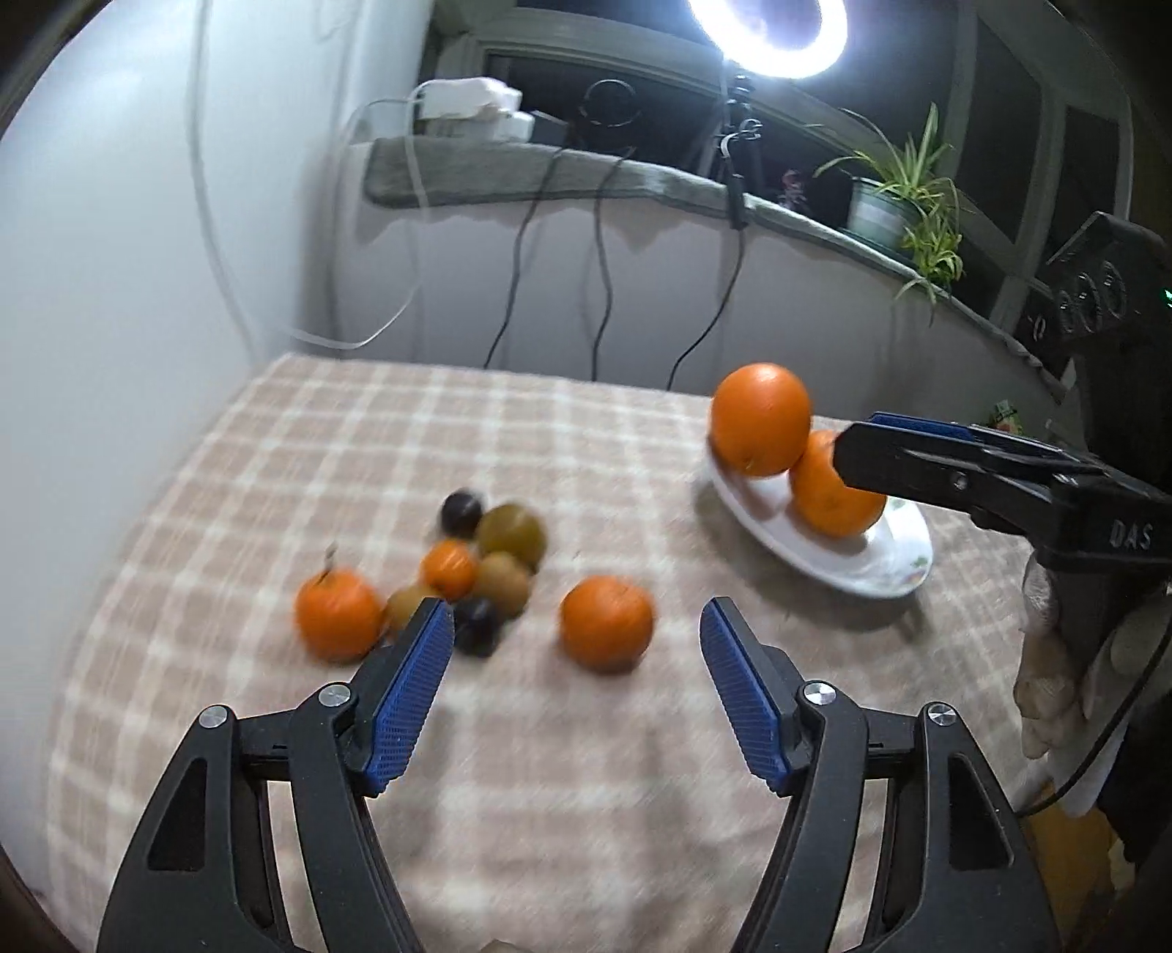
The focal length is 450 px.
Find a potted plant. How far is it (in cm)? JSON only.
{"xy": [893, 205], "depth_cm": 45.4}
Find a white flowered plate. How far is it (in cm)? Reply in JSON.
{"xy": [865, 564], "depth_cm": 24.5}
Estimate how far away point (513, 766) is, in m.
0.140
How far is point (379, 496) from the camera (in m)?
0.233
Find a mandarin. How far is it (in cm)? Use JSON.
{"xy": [607, 624], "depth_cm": 16.5}
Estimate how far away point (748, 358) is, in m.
0.573
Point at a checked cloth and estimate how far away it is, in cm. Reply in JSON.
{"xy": [512, 769], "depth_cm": 13.9}
